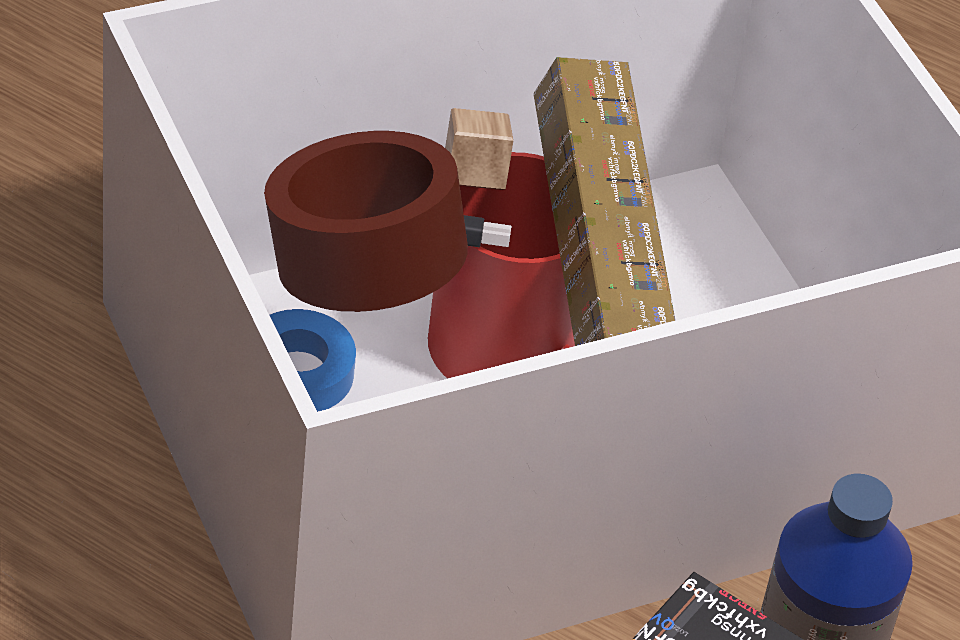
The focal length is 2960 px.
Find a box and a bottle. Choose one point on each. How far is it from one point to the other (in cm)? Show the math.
Box: pixel (601, 199), depth ~ 157.4 cm
Bottle: pixel (841, 566), depth ~ 146.3 cm
Offset across the image ~ 21.8 cm
Depth offset = 157.4 - 146.3 = 11.1 cm
Total distance = sqrt(offset across the image**2 + depth offset**2) = sqrt(21.8**2 + 11.1**2) = 24.5 cm
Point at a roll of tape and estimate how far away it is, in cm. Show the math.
Pixel: (371, 246)
Edges: (272, 237), (461, 205)
Span in the image = sqrt((461 - 272)**2 + (237 - 205)**2) = 192 px
True span ~ 9.9 cm
Depth = focal length * true span / span in the image = 2960 * 9.9 / 192 = 152.6 cm
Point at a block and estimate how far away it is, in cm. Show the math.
Pixel: (480, 147)
Edges: (474, 186), (482, 111)
Span in the image = sqrt((482 - 474)**2 + (186 - 111)**2) = 75 px
True span ~ 4.2 cm
Depth = focal length * true span / span in the image = 2960 * 4.2 / 75 = 165.8 cm
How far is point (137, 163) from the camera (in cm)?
154.5
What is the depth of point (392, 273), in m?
1.506
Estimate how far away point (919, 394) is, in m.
1.546
